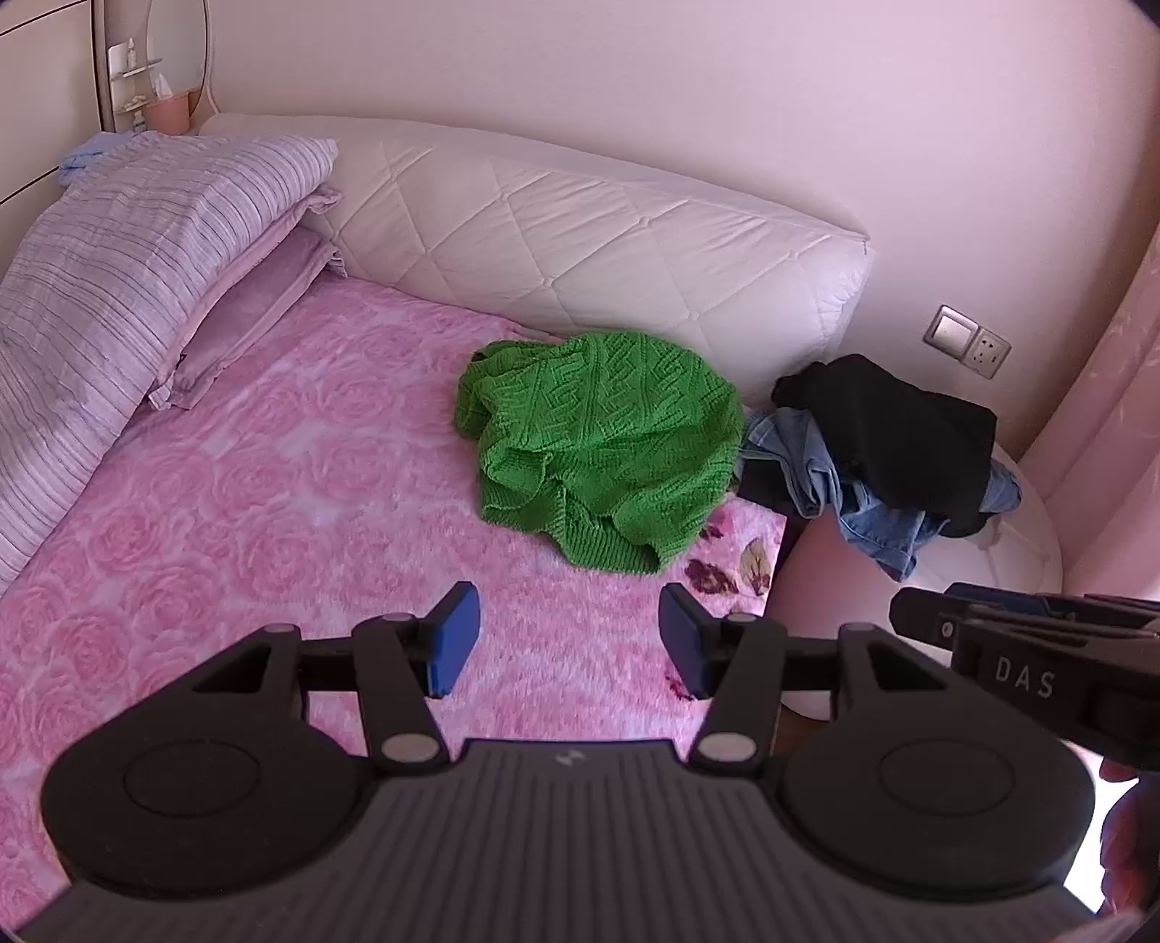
In the real world, how wide is the green knitted sweater? (in millimetres)
The real-world width of the green knitted sweater is close to 354 millimetres.
In this picture, how far from the camera is the pink rose-patterned plush blanket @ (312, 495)? (in millimetres)
In this image, the depth of the pink rose-patterned plush blanket is roughly 597 millimetres.
Find the distance between the green knitted sweater and the camera. (in millimetres)
The z-distance from the camera to the green knitted sweater is 682 millimetres.
